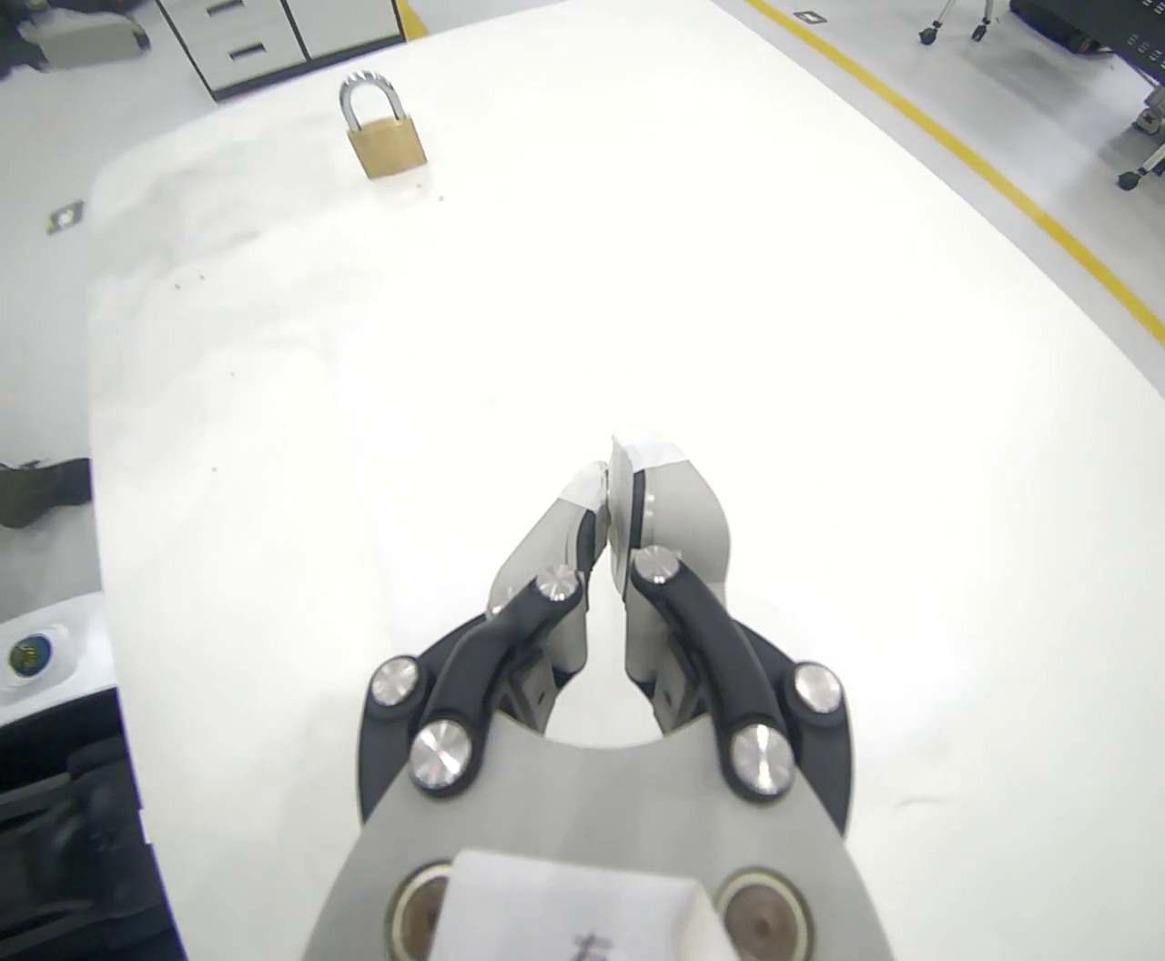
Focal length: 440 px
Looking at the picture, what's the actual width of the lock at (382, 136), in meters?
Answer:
Approximately 0.043 m.
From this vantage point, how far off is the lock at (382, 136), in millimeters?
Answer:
Approximately 290 mm.
